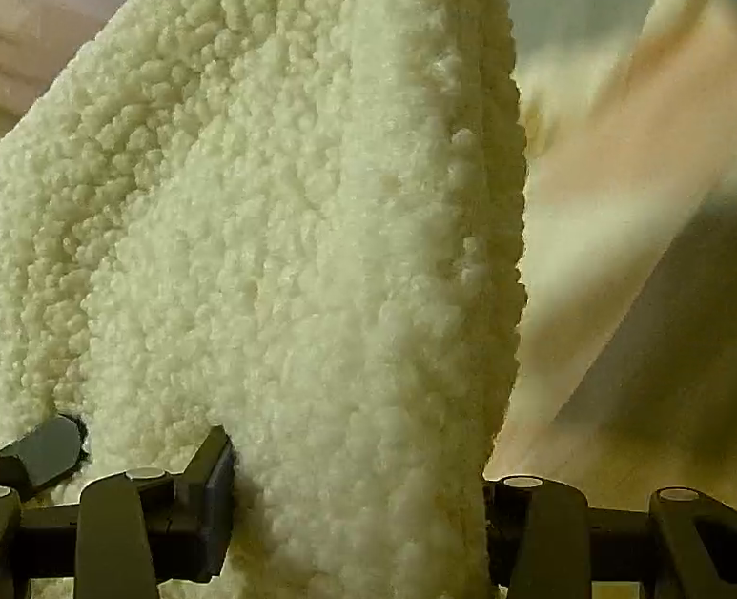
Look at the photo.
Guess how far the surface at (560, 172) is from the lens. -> 41.9 centimetres
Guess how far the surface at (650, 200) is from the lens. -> 34.9 centimetres
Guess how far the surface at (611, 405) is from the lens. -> 33.8 centimetres
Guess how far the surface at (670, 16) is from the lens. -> 36.7 centimetres
